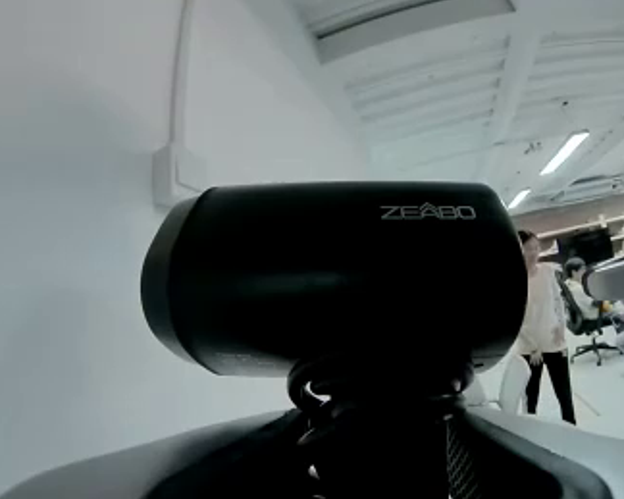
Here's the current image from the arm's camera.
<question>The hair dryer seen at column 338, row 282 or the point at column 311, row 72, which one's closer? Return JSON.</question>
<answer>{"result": "hair dryer seen at column 338, row 282"}</answer>
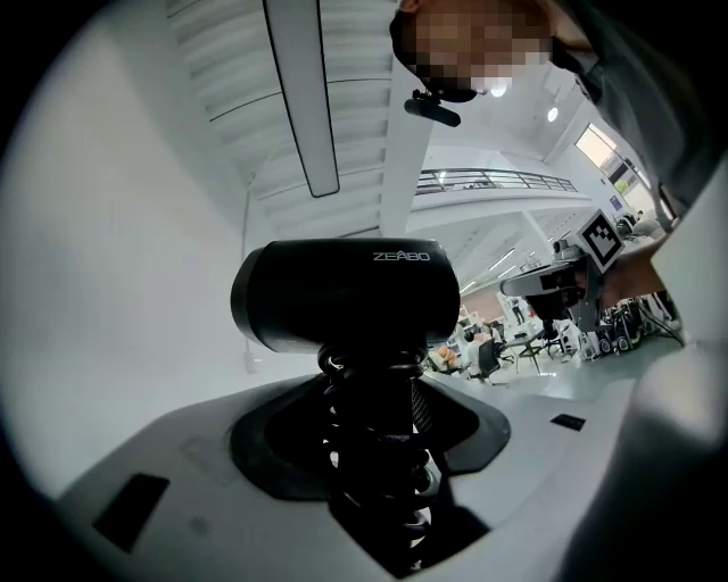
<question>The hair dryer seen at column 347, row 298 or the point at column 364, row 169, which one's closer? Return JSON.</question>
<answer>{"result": "hair dryer seen at column 347, row 298"}</answer>
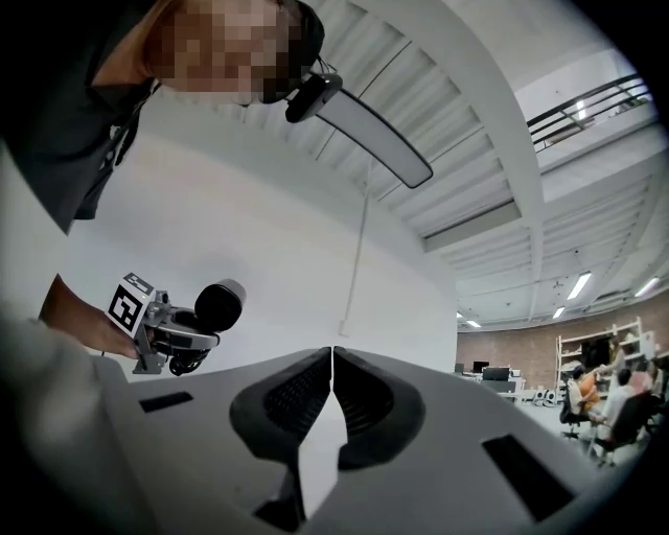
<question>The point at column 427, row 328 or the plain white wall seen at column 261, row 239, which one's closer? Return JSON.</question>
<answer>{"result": "plain white wall seen at column 261, row 239"}</answer>
